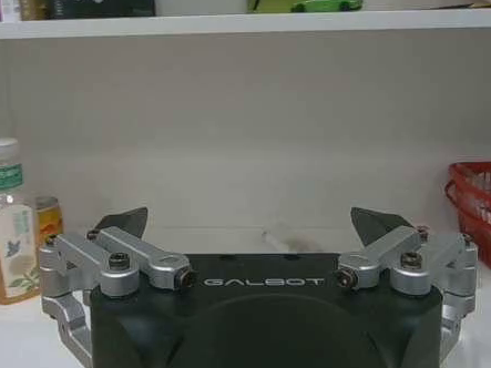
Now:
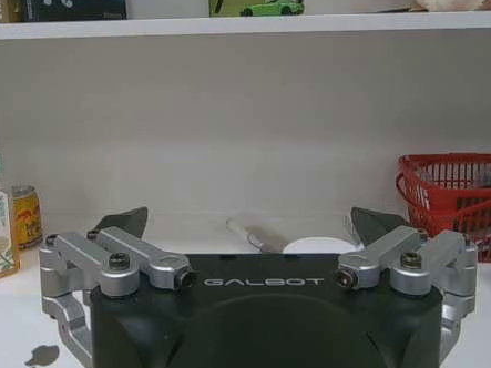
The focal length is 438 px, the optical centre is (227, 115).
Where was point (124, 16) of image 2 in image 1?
[153, 12]
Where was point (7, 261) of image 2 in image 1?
[31, 281]
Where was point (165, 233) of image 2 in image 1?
[197, 247]
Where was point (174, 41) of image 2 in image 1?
[206, 40]
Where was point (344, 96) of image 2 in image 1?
[388, 100]
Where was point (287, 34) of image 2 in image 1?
[329, 33]
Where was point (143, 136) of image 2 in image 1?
[171, 143]
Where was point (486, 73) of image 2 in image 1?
out of view
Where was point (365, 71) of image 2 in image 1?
[412, 72]
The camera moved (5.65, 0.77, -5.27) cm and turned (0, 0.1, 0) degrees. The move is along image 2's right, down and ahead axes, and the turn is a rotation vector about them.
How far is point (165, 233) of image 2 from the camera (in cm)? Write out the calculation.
Same point in image 1: (197, 247)
Lens distortion: small
Corrected for the turn = (197, 247) rotated by (0, -0.1, 0) degrees = (196, 247)
Shift in x = 196 - 165 = 31 px
Pixels from centre = 196 - 227 = -31 px
Depth = (focal length * move right - pixels from centre * move ahead) / shift = (438 * 5.65 - (-31) * (-5.27)) / 31 = (2474.7 - 163.37) / 31 = 2311.33 / 31 = 74.6 cm
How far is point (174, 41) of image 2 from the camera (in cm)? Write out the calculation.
Same point in image 1: (206, 40)
Lens distortion: small
Corrected for the turn = (206, 40) rotated by (0, -0.1, 0) degrees = (205, 40)
Shift in x = 205 - 174 = 31 px
Pixels from centre = 205 - 227 = -22 px
Depth = (focal length * move right - pixels from centre * move ahead) / shift = (438 * 5.65 - (-22) * (-5.27)) / 31 = (2474.7 - 115.94) / 31 = 2358.76 / 31 = 76.1 cm
